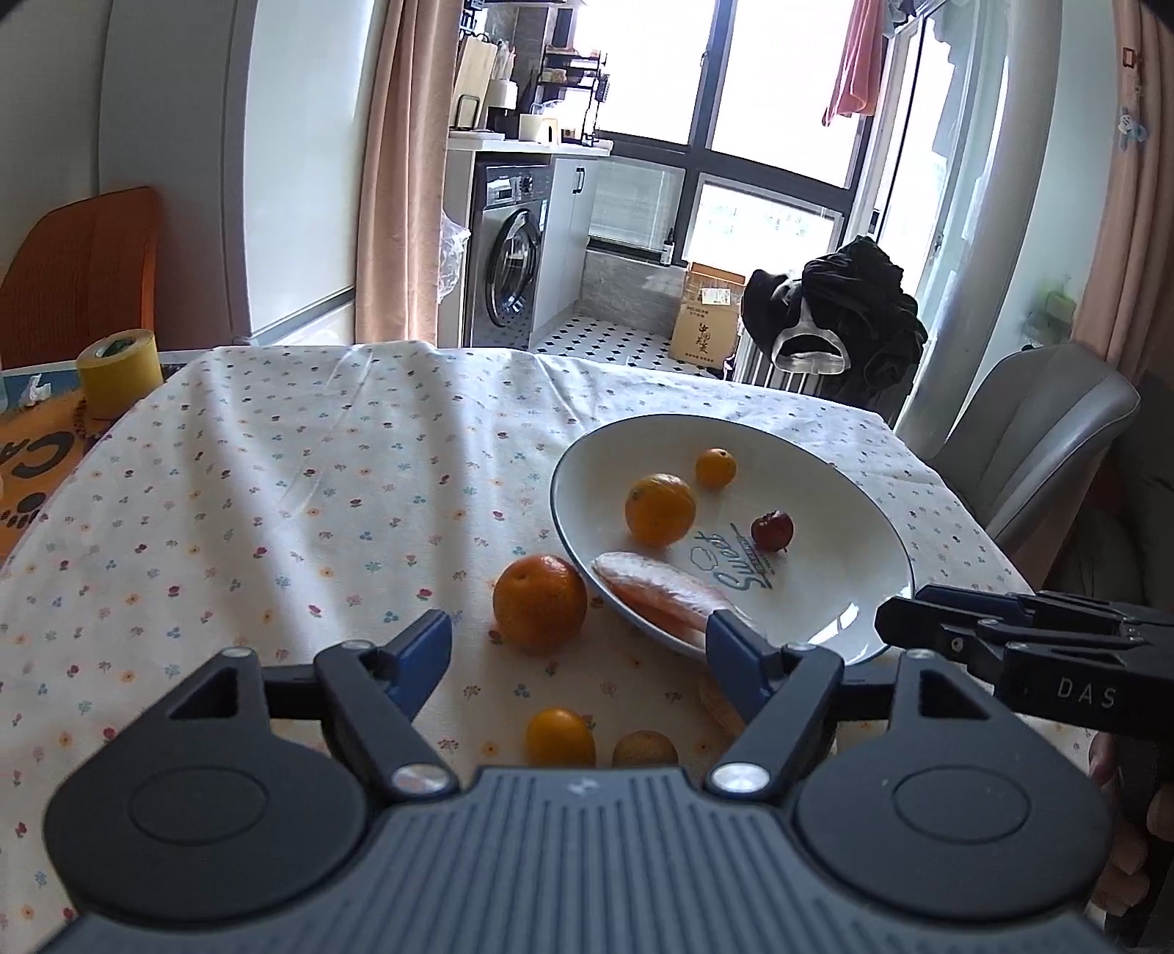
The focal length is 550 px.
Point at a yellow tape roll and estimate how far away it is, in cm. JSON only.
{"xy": [119, 369], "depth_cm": 31.3}
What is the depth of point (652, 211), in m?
2.568
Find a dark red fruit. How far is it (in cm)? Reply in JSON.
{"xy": [772, 531], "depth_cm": 30.5}
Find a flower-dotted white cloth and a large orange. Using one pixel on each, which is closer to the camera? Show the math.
Flower-dotted white cloth: pixel (287, 501), depth ≈ 28.3 cm
Large orange: pixel (540, 594), depth ≈ 22.3 cm
Depths: 22.3 < 28.3
Answer: large orange
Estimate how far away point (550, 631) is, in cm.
22.4
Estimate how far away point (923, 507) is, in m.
0.390
